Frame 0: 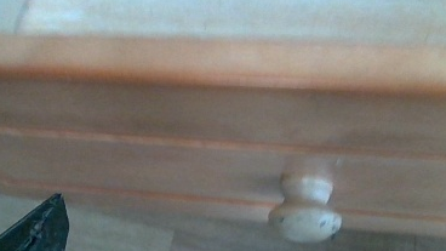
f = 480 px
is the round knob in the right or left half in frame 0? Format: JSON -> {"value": "right"}
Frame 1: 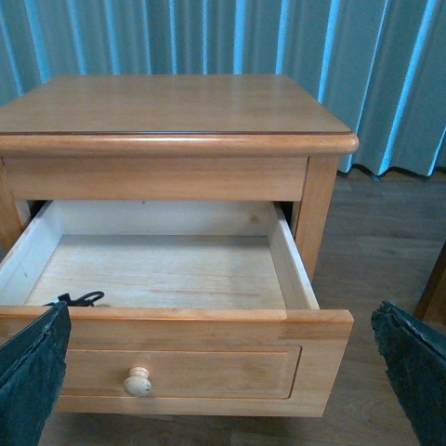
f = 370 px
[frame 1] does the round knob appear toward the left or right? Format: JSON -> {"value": "left"}
